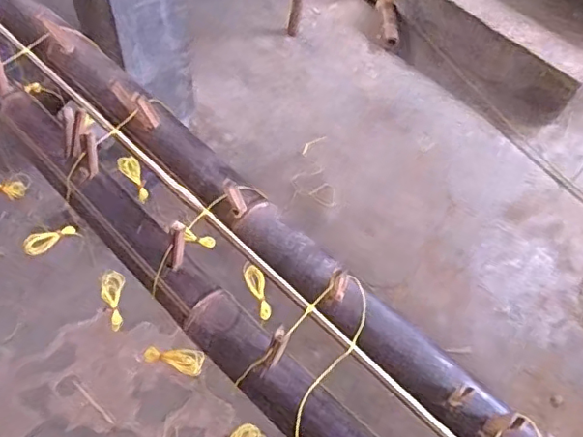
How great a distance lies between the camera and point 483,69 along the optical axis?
1.923 m

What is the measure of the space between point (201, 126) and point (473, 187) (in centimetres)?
88.1

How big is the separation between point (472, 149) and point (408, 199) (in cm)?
30.6

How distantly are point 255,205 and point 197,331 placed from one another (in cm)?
15.8

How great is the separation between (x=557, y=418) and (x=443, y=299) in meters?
0.404

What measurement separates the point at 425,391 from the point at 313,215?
1.124m

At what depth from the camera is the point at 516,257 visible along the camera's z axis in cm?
164.0

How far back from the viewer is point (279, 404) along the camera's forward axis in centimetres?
51.6

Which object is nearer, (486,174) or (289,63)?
(486,174)

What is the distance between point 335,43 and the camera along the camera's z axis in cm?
207.8

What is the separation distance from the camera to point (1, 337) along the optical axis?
1431 mm

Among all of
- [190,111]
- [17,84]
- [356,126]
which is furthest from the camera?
[356,126]

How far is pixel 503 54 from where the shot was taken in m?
1.856

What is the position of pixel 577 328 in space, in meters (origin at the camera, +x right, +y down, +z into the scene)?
(0.774, 0.297, 1.515)

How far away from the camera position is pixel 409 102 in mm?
1963

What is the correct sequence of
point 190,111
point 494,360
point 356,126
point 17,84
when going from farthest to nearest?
point 356,126, point 190,111, point 494,360, point 17,84

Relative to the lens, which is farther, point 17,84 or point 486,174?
point 486,174

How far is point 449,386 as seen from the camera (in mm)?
539

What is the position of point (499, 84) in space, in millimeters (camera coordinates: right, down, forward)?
(708, -457, 1899)

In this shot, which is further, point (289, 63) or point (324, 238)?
point (289, 63)

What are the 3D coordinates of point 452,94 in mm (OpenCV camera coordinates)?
(589, -454, 2025)

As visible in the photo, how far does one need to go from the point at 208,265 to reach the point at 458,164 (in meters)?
0.975

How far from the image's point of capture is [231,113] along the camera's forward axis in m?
1.808
